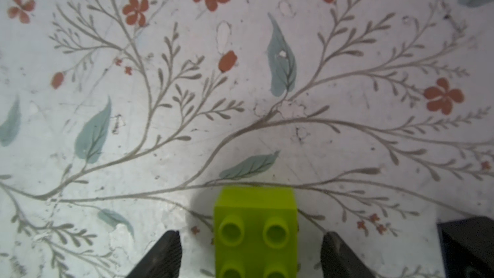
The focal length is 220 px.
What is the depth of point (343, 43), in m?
0.09
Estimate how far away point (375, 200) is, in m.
0.10
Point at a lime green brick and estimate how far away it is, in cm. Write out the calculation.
Location: (254, 213)
Endpoints: (216, 254), (296, 254)
Size in the image = 296 - 216 = 80 px
Real size ≈ 3.1 cm
Depth = focal length * real size / size in the image = 220 * 3.1 / 80 = 8.5 cm
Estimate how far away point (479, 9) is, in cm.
8.8
